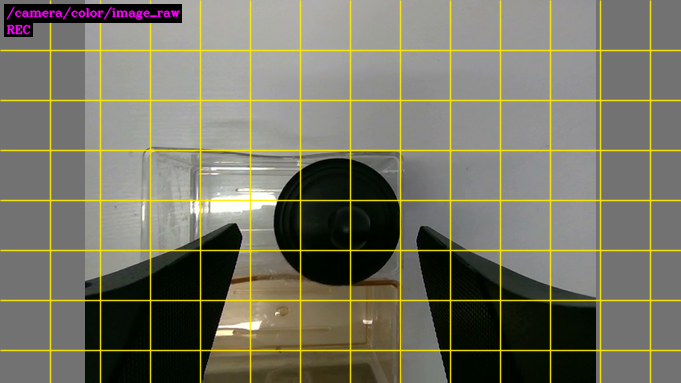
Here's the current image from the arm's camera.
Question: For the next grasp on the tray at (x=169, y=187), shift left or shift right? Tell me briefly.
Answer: For the tray at (x=169, y=187), it's left.

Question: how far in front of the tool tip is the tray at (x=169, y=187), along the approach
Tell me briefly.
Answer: 7.5 centimeters ahead.

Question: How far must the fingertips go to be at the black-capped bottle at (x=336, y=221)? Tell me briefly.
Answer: Estimated at 4.0 centimeters.

